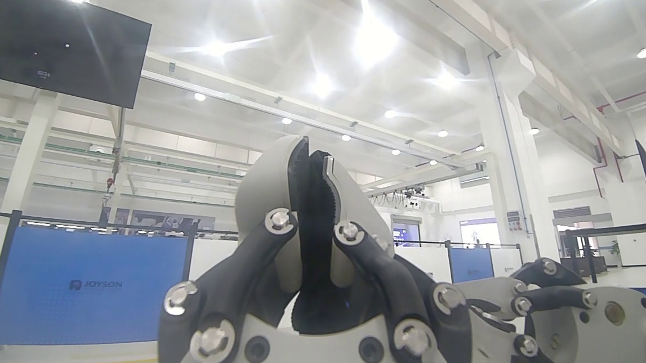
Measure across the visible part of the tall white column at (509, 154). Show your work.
Actual span: about 117.4 cm
Opposite edges: (485, 158), (535, 150)
Span in the image = sqrt((535 - 485)^2 + (158 - 150)^2) = 51 px
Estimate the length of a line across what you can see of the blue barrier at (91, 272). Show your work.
Actual span: about 94.4 cm
Opposite edges: (86, 343), (94, 233)
Span in the image = sqrt((94 - 86)^2 + (343 - 233)^2) = 110 px
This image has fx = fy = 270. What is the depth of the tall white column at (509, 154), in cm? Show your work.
Depth = focal length * actual span / span in the image = 270 * 117.4 / 51 = 621.5 cm
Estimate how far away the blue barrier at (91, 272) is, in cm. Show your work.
Depth = focal length * actual span / span in the image = 270 * 94.4 / 110 = 231.7 cm
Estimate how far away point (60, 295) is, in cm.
211.9
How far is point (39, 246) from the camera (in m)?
2.099
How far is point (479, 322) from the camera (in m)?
0.124
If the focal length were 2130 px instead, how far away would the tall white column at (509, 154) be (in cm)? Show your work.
Depth = focal length * actual span / span in the image = 2130 * 117.4 / 51 = 4903.2 cm
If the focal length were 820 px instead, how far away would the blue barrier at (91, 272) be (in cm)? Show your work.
Depth = focal length * actual span / span in the image = 820 * 94.4 / 110 = 703.7 cm
